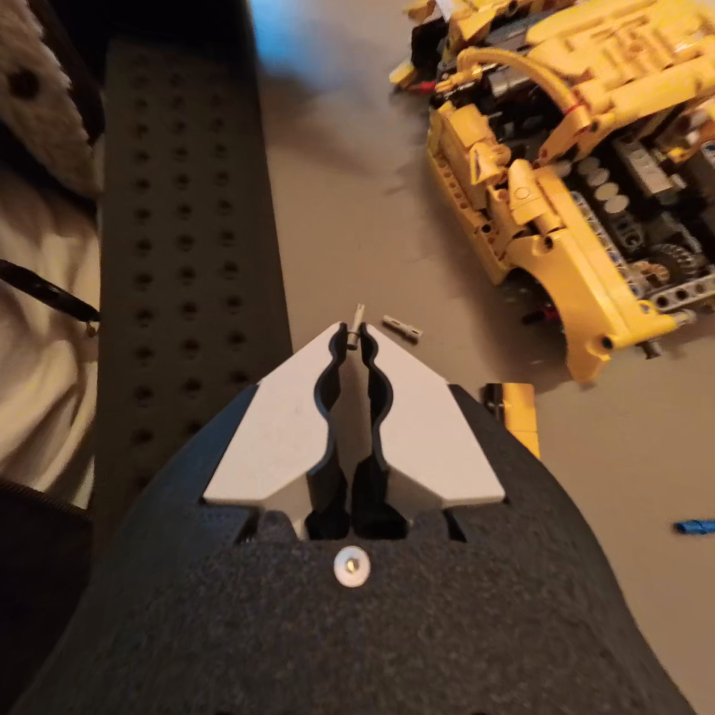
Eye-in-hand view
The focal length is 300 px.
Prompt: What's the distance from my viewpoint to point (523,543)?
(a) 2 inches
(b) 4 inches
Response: (a)

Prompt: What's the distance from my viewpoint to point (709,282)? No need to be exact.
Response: 5 inches.

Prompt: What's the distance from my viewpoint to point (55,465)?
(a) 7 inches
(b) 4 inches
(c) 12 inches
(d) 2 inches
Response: (a)

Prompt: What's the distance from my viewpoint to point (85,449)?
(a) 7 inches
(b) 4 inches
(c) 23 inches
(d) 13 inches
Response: (a)

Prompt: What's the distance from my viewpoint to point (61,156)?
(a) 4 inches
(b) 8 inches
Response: (b)

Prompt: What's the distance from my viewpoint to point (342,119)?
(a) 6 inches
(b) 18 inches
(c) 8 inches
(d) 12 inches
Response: (c)

